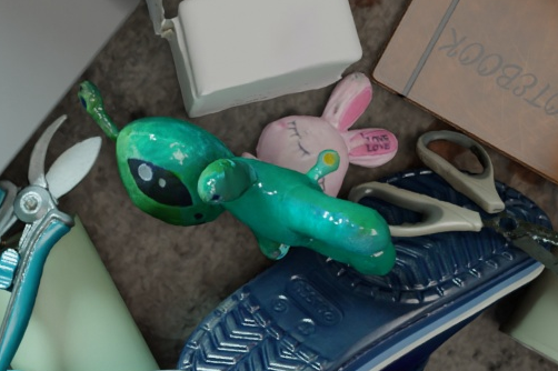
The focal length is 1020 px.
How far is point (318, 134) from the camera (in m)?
0.61
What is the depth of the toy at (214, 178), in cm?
56.5
